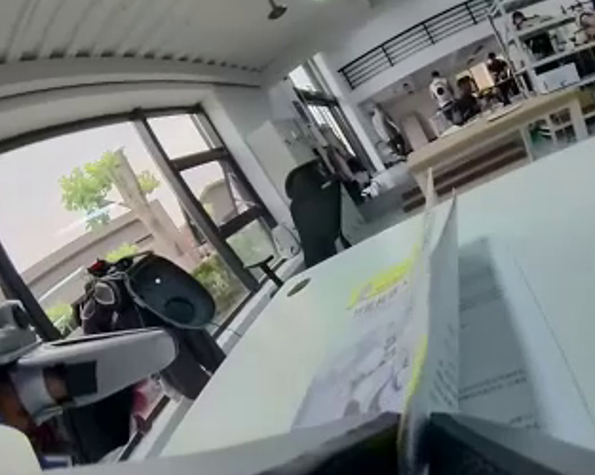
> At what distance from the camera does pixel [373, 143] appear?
I'd estimate 556 cm.
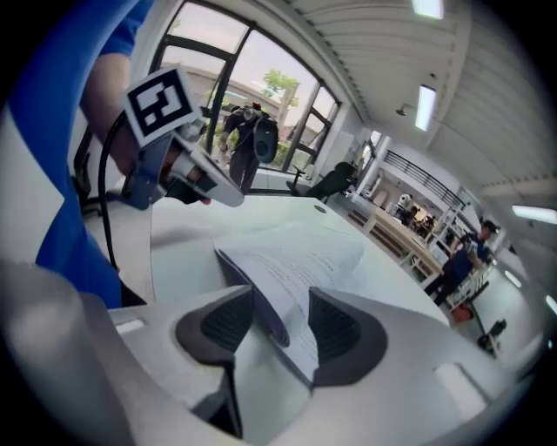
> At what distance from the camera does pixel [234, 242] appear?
I'd estimate 21 cm.
